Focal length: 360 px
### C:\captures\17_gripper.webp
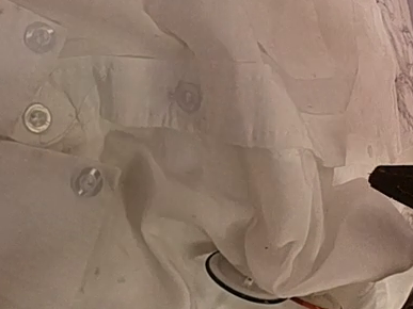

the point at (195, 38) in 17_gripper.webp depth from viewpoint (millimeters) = 129
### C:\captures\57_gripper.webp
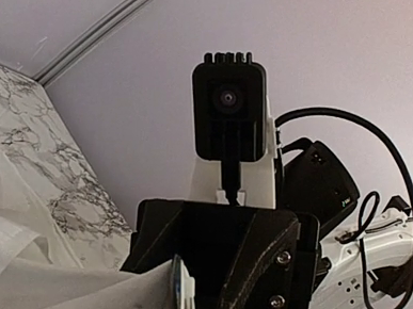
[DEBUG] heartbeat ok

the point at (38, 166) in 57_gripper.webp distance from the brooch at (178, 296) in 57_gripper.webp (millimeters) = 532
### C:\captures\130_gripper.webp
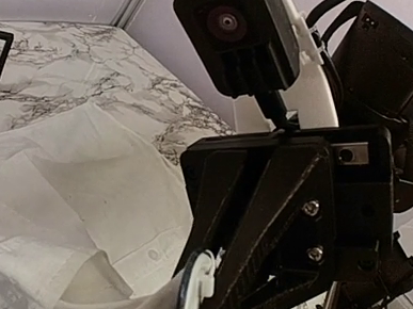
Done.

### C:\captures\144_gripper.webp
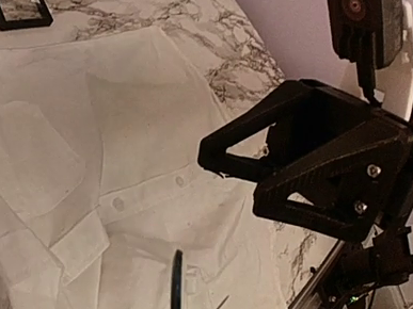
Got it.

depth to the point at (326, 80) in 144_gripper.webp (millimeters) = 739
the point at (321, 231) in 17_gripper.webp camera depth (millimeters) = 147
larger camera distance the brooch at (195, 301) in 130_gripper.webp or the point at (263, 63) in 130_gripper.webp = point at (263, 63) in 130_gripper.webp
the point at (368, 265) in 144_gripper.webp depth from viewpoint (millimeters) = 534
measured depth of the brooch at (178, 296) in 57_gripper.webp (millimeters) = 94
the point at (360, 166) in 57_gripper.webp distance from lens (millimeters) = 741
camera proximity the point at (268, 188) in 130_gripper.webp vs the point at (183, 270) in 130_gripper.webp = point at (183, 270) in 130_gripper.webp
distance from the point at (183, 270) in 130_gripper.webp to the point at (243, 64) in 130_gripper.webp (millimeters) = 78
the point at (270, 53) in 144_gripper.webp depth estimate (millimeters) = 755
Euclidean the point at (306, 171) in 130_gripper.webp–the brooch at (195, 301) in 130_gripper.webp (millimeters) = 60
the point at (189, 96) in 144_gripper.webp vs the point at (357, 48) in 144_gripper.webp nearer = point at (357, 48) in 144_gripper.webp
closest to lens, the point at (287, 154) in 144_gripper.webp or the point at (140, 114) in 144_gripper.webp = point at (287, 154) in 144_gripper.webp
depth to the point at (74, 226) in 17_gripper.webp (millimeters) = 127
